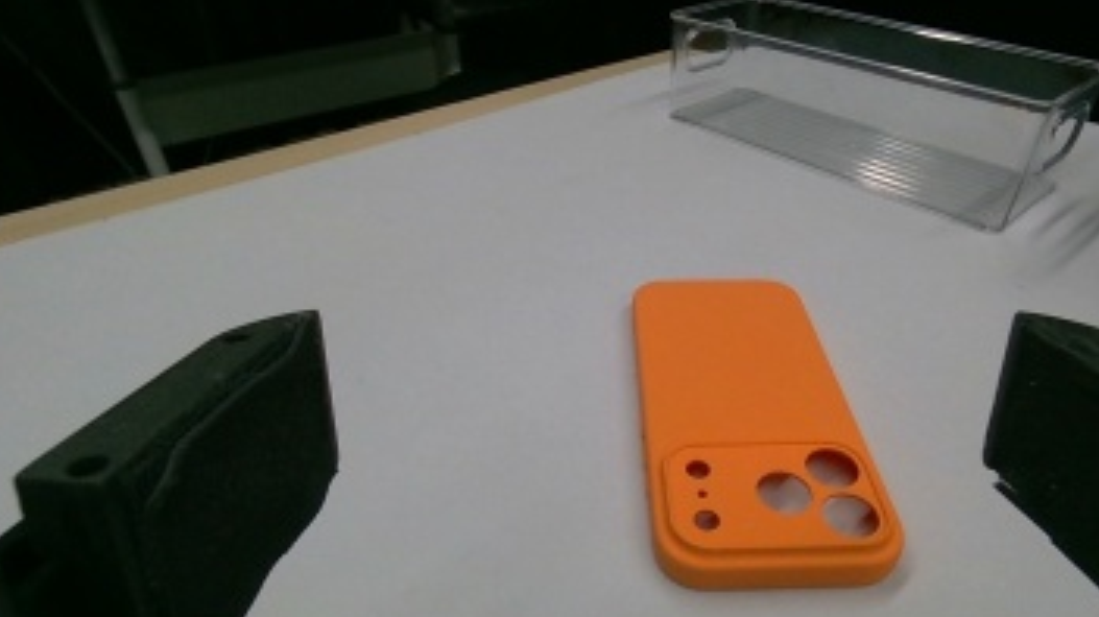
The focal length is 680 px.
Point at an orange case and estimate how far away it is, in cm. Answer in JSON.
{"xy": [771, 508], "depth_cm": 21.2}
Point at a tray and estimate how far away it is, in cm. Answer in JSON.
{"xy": [937, 114], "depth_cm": 37.1}
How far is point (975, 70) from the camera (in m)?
0.439
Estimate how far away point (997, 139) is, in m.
0.356
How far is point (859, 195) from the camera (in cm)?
41.6
